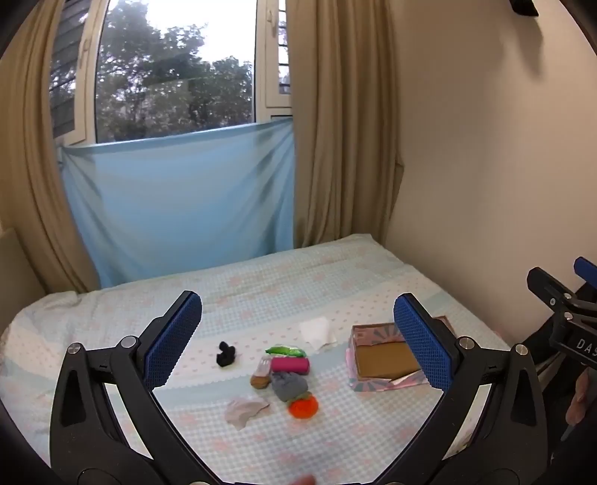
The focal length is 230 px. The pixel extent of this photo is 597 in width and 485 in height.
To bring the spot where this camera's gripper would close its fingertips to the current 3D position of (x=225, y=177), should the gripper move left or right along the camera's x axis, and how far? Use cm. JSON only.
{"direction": "left", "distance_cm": 32.7}

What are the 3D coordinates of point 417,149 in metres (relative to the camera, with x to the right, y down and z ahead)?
(0.624, -0.439, 1.036)

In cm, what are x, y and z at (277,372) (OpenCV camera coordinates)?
(-5.8, 38.3, 54.3)

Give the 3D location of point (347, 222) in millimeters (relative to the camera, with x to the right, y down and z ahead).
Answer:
(247, -50, 1148)

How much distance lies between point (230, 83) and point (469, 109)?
1069mm

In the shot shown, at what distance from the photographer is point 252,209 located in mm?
1088

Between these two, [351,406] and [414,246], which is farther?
[414,246]

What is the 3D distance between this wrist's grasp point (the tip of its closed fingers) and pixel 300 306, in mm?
735

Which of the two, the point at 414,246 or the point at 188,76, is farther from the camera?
the point at 414,246

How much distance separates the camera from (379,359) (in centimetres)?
57.2

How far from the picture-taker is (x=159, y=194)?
884 millimetres

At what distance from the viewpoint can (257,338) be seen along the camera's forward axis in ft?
2.271

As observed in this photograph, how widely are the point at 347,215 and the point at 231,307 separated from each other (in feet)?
2.266

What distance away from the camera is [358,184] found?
112.7cm

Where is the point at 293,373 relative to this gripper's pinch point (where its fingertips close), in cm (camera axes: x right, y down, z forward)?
(-1.4, 34.4, 40.3)

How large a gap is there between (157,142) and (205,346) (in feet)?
2.713

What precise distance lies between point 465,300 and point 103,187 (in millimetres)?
1777

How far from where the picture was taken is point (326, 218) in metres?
1.085

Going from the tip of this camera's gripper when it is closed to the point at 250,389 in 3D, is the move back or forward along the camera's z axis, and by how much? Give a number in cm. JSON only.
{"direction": "forward", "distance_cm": 38.8}

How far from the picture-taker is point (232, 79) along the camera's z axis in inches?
33.30

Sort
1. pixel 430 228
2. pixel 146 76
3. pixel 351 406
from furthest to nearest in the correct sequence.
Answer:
pixel 430 228, pixel 146 76, pixel 351 406

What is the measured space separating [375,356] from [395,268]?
1.742 feet

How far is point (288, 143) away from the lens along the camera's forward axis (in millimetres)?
1024

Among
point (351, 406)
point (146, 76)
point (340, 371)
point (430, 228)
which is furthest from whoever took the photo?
point (430, 228)

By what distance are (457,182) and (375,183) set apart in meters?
0.447

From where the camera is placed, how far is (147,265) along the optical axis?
0.958 m
